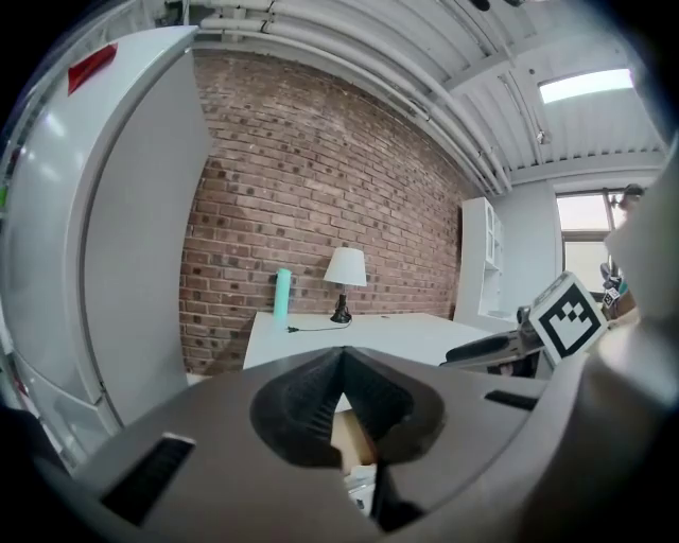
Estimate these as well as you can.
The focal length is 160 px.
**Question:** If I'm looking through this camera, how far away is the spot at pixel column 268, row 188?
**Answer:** About 696 mm.

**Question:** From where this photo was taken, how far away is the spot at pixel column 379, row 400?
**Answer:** About 70 mm.

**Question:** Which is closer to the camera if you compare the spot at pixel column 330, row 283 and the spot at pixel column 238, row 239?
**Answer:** The spot at pixel column 238, row 239.

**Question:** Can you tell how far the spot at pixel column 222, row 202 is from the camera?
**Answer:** About 608 mm.

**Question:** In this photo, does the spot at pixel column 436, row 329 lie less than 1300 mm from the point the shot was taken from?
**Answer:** Yes.

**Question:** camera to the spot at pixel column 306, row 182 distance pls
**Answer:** About 774 mm.

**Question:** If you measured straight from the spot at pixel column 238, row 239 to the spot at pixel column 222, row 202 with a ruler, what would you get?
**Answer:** About 196 mm.

